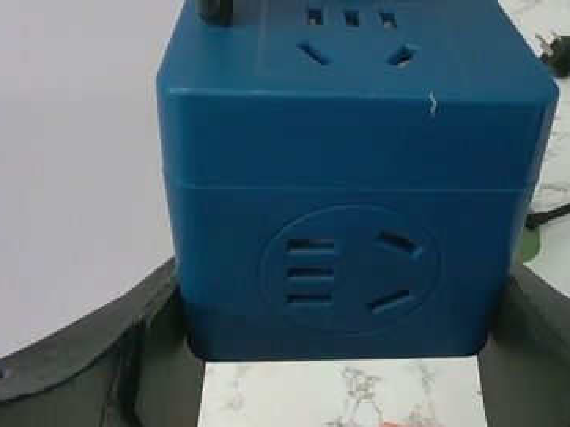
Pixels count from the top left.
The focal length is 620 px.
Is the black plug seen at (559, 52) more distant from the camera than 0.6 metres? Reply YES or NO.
NO

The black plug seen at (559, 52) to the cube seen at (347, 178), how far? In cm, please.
Approximately 48.8 centimetres

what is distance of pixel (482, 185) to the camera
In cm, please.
Approximately 9.3 centimetres

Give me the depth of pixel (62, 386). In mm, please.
Approximately 73 millimetres

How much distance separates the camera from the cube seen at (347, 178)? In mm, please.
Approximately 93 millimetres

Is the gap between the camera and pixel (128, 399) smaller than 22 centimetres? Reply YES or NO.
YES

